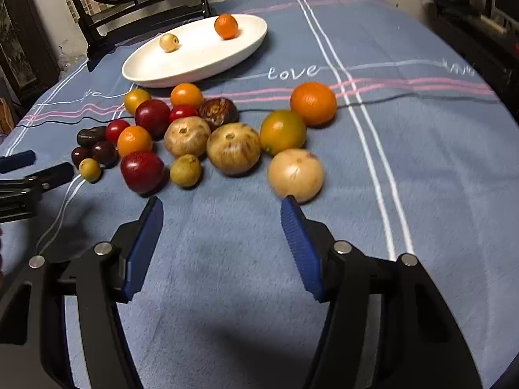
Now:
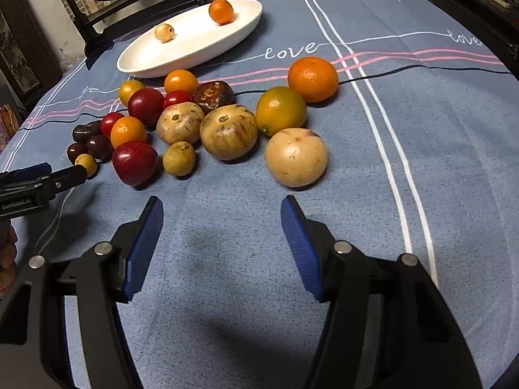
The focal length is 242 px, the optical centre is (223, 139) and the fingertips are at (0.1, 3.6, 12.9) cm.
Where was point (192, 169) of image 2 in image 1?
[197, 181]
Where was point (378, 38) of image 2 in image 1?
[376, 65]
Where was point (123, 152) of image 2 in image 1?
[132, 161]
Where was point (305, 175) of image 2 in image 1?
[303, 193]
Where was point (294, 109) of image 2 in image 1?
[295, 131]
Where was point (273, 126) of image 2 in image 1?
[276, 146]
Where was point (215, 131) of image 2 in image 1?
[223, 148]
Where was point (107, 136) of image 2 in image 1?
[112, 143]
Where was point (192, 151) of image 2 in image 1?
[198, 164]
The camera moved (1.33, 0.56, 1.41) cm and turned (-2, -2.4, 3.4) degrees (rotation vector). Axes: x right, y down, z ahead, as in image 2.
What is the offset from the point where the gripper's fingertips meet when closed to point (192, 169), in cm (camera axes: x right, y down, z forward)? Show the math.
Same point in image 1: (197, 181)
Lens distortion: small
Corrected for the turn = (197, 181) rotated by (2, 2.4, -3.4) degrees = (210, 173)
Disparity in x = 210 − 192 = 18 px
Pixels from centre = 210 − 223 = -13 px
Depth = (focal length × move right − pixels from centre × move ahead) / disparity = (242 × 1.33 − (-13) × 1.41) / 18 = (321.86 − (-18.33)) / 18 = 340.19 / 18 = 18.9 cm
Right of the camera = (x − centre x) × depth / focal length = (192 − 223) × 18.9 / 242 = -2.4 cm
Down from the camera = (y − centre y) × depth / focal length = (169 − 139) × 18.9 / 242 = 2.3 cm
From the fingertips = (right, down, depth) − fingertips = (-2.4, 2.3, 18.9) − (0.1, 3.6, 12.9) = (-2.5, -1.3, 6.0) cm
Between the fingers? no
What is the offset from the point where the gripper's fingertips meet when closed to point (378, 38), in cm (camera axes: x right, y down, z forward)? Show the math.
Same point in image 1: (376, 65)
Lens distortion: too large to triangulate
Depth by eye ≈ 22.0 cm
Right of the camera ≈ 18.0 cm
Down from the camera ≈ -11.7 cm
From the fingertips = (right, down, depth) − fingertips = (18.0, -11.7, 22.0) − (0.1, 3.6, 12.9) = (17.9, -15.3, 9.1) cm
Between the fingers? no
